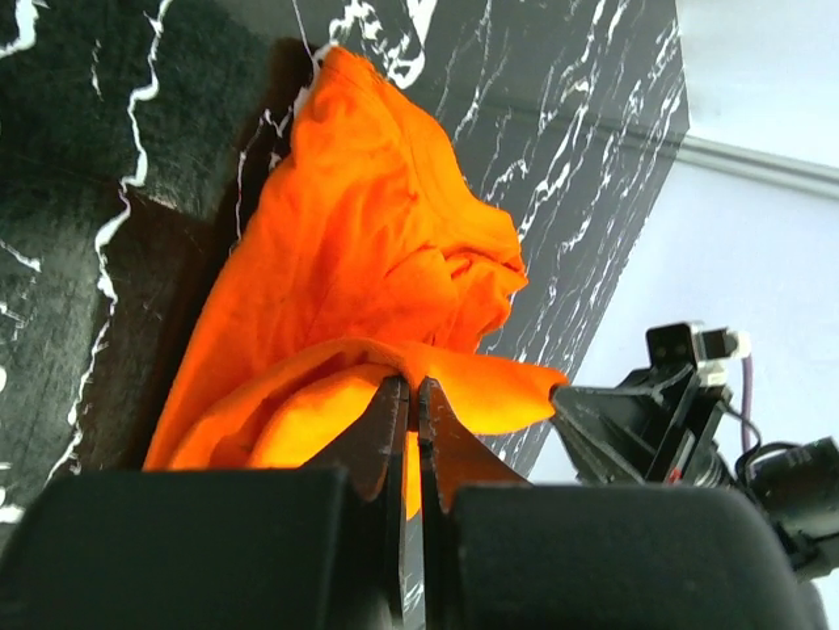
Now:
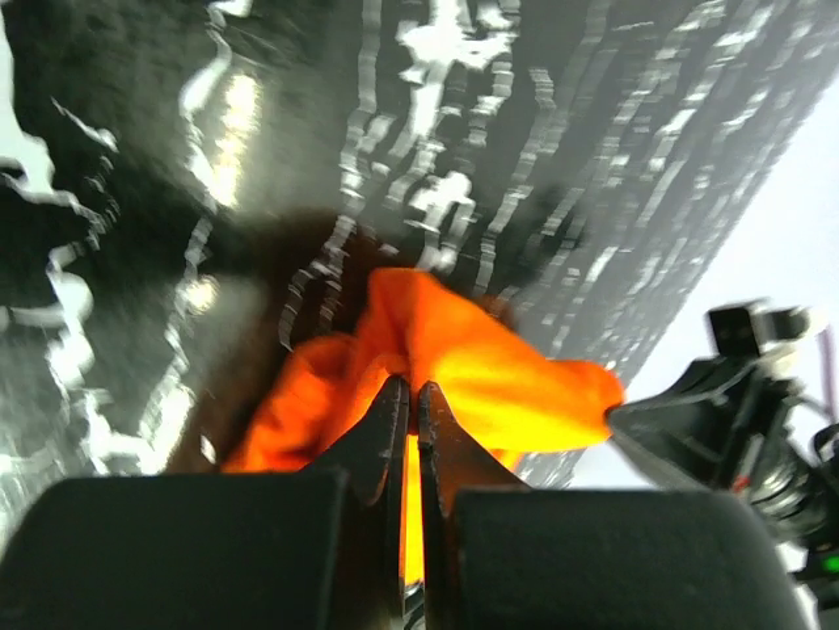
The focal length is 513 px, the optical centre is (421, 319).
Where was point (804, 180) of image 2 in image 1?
[646, 288]
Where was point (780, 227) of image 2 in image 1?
[635, 327]
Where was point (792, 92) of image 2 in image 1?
[615, 221]
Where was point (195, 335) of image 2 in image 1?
[92, 415]
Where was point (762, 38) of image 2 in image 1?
[571, 184]
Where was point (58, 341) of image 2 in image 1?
out of view
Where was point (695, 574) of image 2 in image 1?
on the gripper
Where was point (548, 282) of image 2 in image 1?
hidden
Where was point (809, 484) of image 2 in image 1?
hidden
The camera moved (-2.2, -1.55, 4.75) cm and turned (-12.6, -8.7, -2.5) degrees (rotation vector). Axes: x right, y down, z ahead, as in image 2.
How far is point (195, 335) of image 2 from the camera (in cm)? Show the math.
Match in image 1: (92, 415)
Lens distortion: small
Corrected for the turn = (92, 415) rotated by (12.6, 8.7, 2.5) degrees = (195, 286)
Parallax in y = 286 - 335 = -49 px
Pixels from centre = 286 - 319 = -33 px
Depth = (focal length * move down - pixels from centre * move ahead) / parallax = (513 * (-1.55) - (-33) * 4.75) / (-49) = (-795.15 - (-156.75)) / (-49) = -638.4 / (-49) = 13.0 cm
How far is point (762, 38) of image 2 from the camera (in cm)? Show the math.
Match in image 1: (571, 184)
Lens distortion: small
Corrected for the turn = (571, 184) rotated by (12.6, 8.7, 2.5) degrees = (688, 50)
Parallax in x = 688 - 762 = -74 px
Pixels from centre = 688 - 421 = 267 px
Depth = (focal length * move right - pixels from centre * move ahead) / parallax = (513 * (-2.2) - 267 * 4.75) / (-74) = (-1128.6 - 1268.25) / (-74) = -2396.85 / (-74) = 32.4 cm
